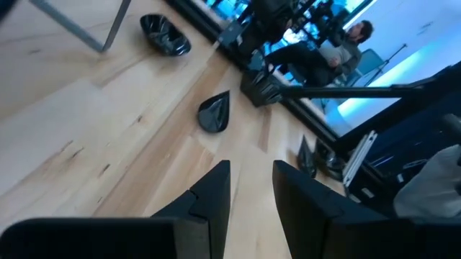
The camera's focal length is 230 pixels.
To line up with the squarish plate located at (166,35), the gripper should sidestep left.
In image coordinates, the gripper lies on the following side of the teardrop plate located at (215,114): right.
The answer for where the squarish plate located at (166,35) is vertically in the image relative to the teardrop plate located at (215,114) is up.
